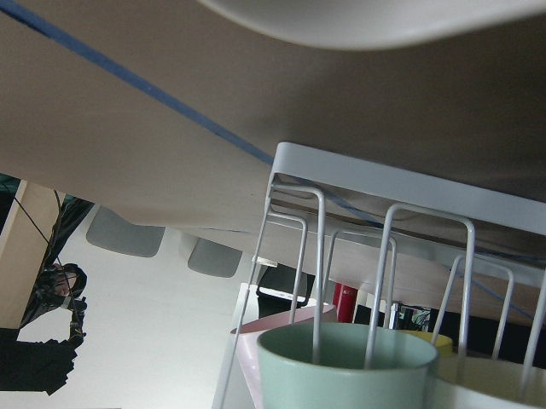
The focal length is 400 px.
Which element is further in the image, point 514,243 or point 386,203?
point 514,243

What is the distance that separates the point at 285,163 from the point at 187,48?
6.6 cm

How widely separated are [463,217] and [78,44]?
18.0 cm

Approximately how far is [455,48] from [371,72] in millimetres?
23

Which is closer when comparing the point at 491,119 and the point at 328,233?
the point at 491,119

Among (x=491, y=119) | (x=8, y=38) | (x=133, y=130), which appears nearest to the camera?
(x=491, y=119)

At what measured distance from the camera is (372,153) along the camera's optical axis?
0.165m

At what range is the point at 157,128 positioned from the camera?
19.5 cm

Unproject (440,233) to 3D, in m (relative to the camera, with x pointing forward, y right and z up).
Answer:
(0.270, 0.114, -0.018)

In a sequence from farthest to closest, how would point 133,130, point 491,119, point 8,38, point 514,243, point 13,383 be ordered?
point 13,383 → point 514,243 → point 133,130 → point 8,38 → point 491,119

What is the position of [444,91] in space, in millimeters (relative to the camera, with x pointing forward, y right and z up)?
(112, 48, 33)

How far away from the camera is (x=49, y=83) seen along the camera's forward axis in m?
0.172

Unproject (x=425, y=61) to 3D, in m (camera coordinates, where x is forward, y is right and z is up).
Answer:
(0.102, 0.039, 0.037)

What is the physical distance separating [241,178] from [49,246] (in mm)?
979

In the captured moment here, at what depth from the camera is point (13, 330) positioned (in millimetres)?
993

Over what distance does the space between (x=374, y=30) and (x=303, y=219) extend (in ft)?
0.647

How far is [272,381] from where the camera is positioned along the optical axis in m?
0.164

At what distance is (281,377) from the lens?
159mm

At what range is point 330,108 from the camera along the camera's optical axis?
0.137 meters

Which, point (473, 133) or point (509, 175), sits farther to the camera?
point (509, 175)

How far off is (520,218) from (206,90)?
142 mm

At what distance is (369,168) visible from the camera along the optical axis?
0.566 ft

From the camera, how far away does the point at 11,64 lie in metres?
0.162
